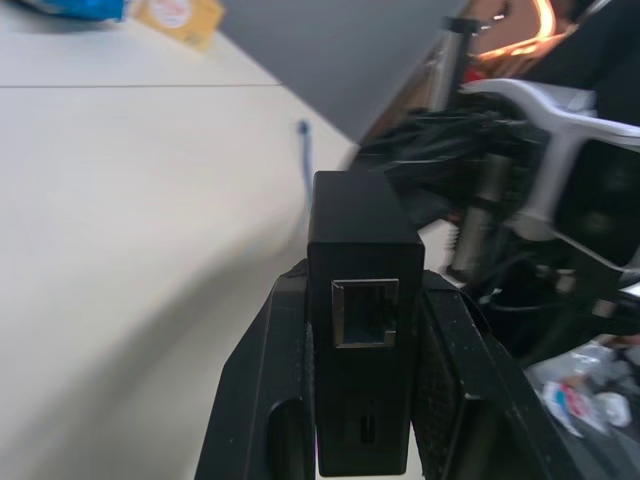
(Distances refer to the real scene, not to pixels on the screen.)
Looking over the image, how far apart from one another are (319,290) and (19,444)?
0.124m

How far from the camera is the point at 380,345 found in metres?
0.074

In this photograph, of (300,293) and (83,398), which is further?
(83,398)

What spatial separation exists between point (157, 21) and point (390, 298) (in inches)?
20.60

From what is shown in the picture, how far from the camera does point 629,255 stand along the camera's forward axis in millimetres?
120

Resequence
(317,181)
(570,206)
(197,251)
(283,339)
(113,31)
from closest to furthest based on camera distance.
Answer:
(283,339) → (317,181) → (570,206) → (197,251) → (113,31)

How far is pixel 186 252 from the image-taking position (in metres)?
0.231

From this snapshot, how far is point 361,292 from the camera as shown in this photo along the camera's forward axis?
0.235ft

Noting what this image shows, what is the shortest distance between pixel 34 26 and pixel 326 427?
1.247 feet

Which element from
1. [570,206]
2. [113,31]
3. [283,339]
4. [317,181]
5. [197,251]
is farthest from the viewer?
[113,31]

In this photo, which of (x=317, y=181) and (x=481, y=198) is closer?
(x=317, y=181)

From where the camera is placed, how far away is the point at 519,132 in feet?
0.457

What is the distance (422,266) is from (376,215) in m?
0.017

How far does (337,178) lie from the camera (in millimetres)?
104

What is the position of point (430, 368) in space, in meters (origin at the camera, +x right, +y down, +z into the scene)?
(0.020, 0.022, 0.070)

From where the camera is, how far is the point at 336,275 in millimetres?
71

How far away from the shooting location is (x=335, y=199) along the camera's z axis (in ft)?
0.298

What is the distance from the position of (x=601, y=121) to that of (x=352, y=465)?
129 mm

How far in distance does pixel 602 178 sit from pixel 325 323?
110mm

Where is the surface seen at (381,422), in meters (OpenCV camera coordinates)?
(0.013, 0.037, 0.081)

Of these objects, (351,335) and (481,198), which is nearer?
(351,335)

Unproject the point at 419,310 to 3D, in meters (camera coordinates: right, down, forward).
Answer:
(0.018, 0.013, 0.073)

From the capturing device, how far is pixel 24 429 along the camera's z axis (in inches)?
5.04
